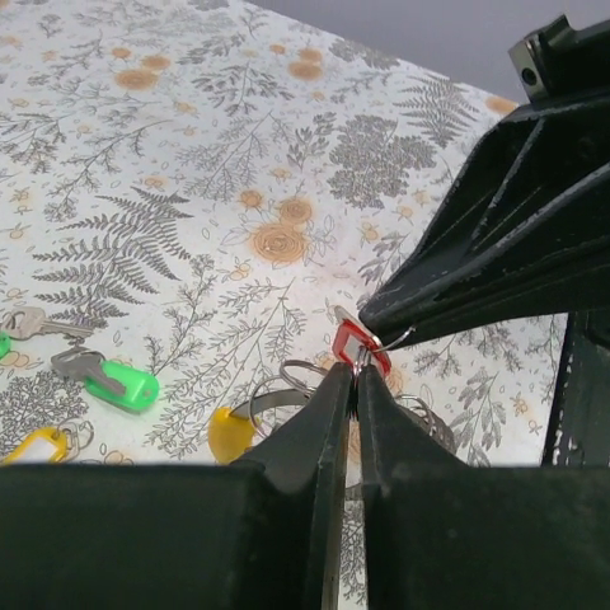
[request] If the robot visits the red-tagged key located at 353,337 first and then the yellow tag located at 46,445, which way does it travel between them, right or left?
[reply] left
[request] In the unaltered camera image, is the yellow tag located at 46,445 to the right or left of the gripper?
[reply] left
[request] If the photo is cropped starting at the lower edge, would the yellow tag located at 46,445 be removed before the red-tagged key located at 353,337?
[reply] yes
